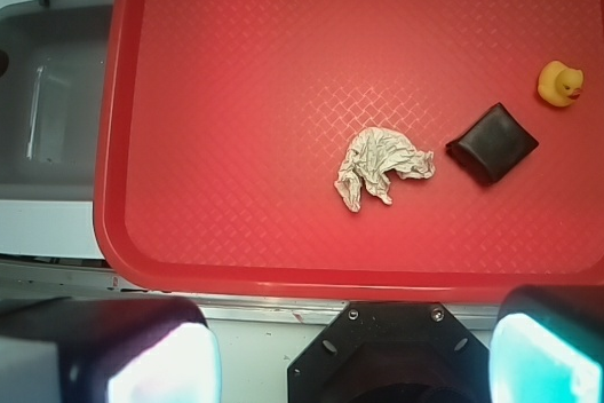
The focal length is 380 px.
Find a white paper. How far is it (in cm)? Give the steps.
Position in the image: (378, 165)
Edge pixels: (340, 193), (411, 143)
Apparent size = √((411 − 340)² + (193 − 143)²) = 87 px
Physical size ≈ 7.2 cm
Depth = focal length × physical size / apparent size = 380 × 7.2 / 87 = 31.4 cm
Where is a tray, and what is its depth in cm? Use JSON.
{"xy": [224, 262], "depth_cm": 31.7}
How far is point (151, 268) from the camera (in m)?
0.310
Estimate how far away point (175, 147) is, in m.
0.327
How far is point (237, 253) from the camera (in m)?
0.317
